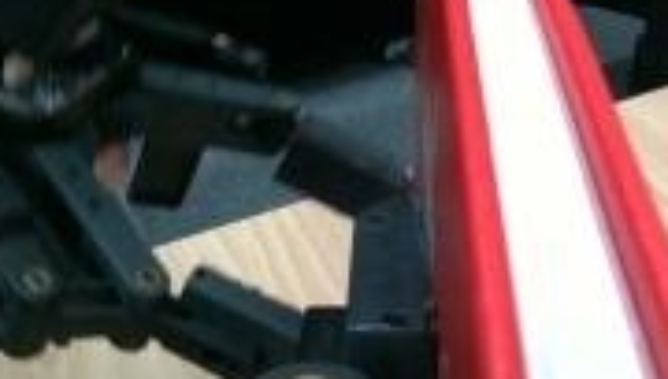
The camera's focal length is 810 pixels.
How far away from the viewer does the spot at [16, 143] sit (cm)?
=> ~19.2cm.
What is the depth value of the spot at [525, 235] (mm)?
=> ~61mm.
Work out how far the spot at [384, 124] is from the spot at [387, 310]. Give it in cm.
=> ~153.6cm.
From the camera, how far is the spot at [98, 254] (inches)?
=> ~7.0in.
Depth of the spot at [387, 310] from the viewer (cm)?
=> ~8.4cm.
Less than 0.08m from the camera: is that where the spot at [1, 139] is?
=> Nope.
